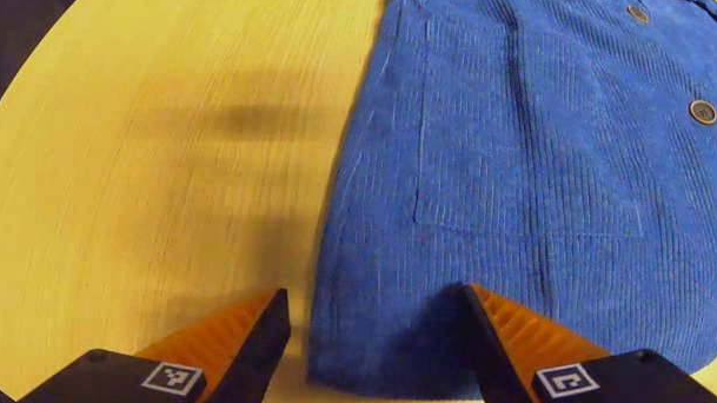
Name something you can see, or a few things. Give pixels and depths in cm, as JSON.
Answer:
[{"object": "yellow counter", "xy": [139, 123], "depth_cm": 19.9}]

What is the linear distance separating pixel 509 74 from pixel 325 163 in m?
0.120

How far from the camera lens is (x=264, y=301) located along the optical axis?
0.131 m

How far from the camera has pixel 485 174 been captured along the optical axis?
0.560 ft

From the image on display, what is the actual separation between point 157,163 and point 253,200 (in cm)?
6.7

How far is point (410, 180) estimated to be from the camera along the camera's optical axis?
0.171m

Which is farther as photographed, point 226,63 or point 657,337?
point 226,63

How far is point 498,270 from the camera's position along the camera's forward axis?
0.504 ft

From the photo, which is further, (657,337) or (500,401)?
(657,337)

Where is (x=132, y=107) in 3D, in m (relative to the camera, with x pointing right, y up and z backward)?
(-0.147, 0.064, -0.204)

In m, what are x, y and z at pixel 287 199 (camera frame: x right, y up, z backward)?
(-0.033, 0.001, -0.175)

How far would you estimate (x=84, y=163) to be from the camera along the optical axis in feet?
0.624

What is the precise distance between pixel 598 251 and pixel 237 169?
18.3cm

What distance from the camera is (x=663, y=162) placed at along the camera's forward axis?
0.167m

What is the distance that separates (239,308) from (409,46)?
18.0 centimetres

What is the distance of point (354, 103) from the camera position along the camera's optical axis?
0.638 ft

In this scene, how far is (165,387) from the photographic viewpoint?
0.071 meters

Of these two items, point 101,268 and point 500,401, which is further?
point 101,268
